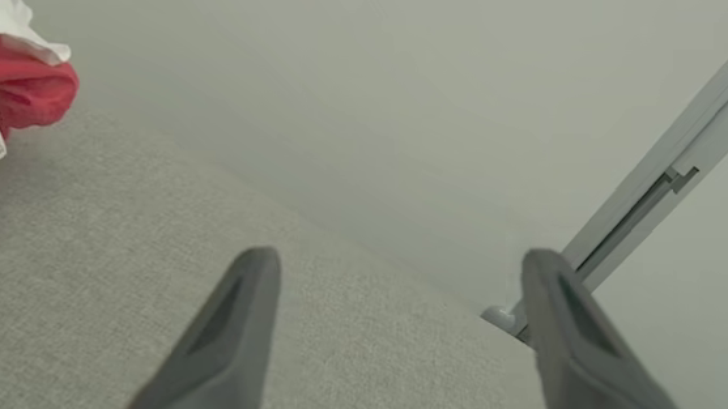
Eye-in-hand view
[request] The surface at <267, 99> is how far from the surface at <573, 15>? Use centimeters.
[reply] 33.7 centimeters
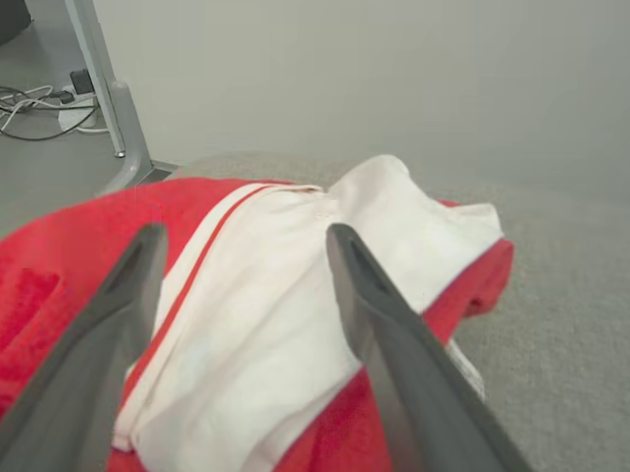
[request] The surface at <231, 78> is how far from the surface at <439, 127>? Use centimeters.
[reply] 31.1 centimeters
